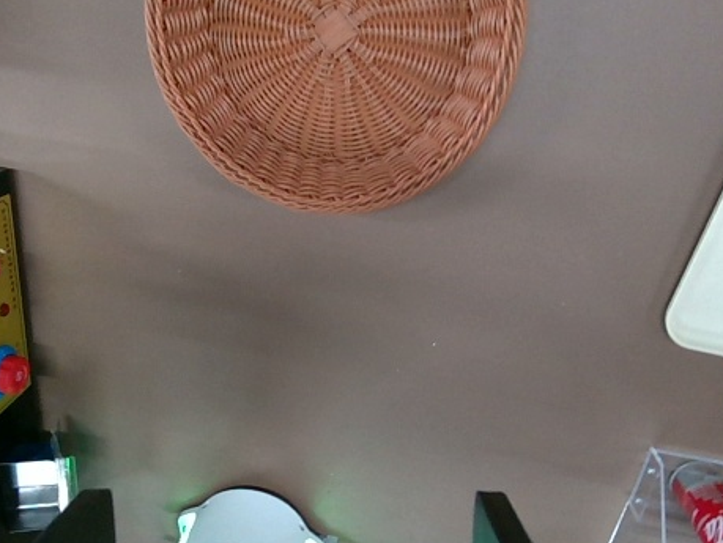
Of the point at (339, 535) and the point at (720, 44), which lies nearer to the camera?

The point at (720, 44)

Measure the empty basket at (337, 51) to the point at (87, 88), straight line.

23.8 centimetres

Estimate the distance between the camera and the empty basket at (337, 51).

52.5 centimetres

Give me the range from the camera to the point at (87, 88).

56.7 centimetres

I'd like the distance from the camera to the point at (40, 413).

71.9 centimetres

